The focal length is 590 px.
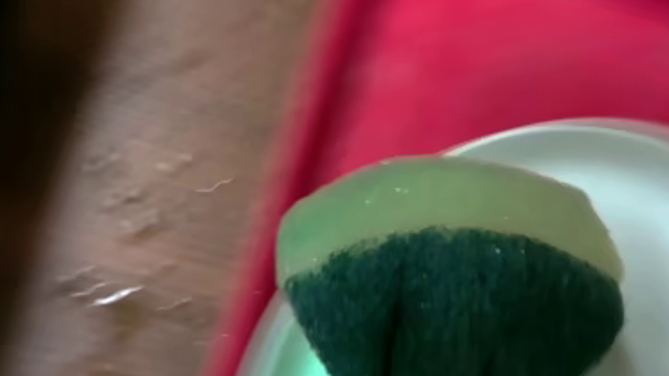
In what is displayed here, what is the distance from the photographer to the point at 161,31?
16.8 centimetres

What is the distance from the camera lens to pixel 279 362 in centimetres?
15.7

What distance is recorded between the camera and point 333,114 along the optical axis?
6.44 inches

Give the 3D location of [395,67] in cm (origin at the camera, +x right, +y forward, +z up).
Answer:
(1.7, 16.6, 3.4)

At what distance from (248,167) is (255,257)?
25 mm

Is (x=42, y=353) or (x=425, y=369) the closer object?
(x=425, y=369)

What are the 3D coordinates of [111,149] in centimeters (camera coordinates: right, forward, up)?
(-5.8, 16.6, 1.0)

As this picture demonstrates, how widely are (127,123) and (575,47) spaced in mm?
128

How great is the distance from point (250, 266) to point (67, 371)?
5.4 cm

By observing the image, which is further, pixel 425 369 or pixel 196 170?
pixel 196 170

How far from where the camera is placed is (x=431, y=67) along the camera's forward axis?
6.53 inches

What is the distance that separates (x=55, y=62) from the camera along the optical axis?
167 mm

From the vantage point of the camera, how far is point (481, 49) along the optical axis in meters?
0.17

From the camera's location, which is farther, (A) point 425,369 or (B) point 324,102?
(B) point 324,102

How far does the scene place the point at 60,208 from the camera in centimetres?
16.5

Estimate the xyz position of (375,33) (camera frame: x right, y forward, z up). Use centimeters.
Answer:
(1.2, 16.5, 4.3)

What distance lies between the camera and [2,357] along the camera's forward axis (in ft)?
0.53

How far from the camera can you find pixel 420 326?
0.251 ft

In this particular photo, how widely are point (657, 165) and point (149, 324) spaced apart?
0.15 meters

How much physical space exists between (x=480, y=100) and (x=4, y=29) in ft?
0.42
